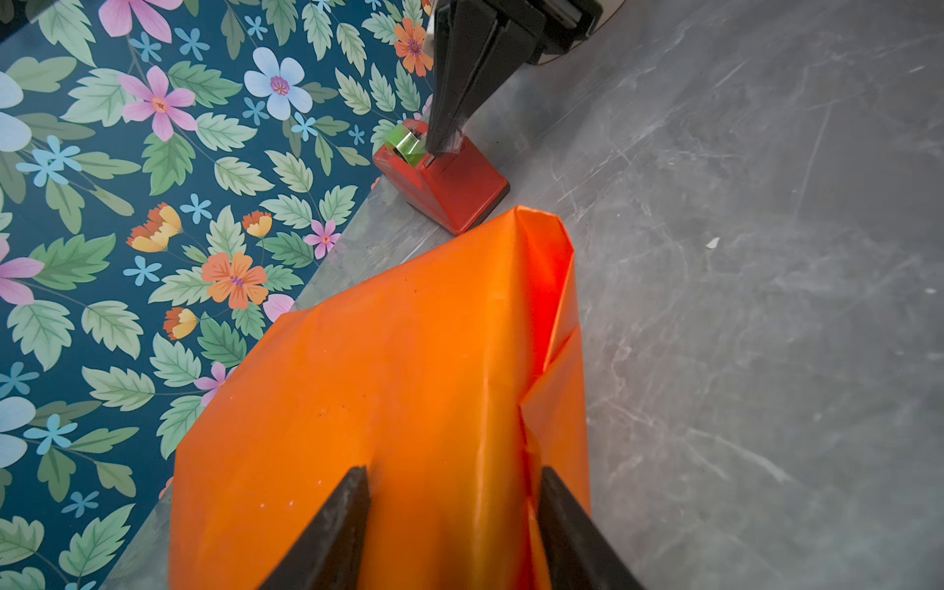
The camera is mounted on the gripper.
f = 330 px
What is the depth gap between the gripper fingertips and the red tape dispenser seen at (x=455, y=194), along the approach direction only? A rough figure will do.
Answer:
Approx. 21 cm.
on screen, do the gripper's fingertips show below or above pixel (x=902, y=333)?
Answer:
Below.
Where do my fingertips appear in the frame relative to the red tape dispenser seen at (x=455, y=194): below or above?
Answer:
Below.
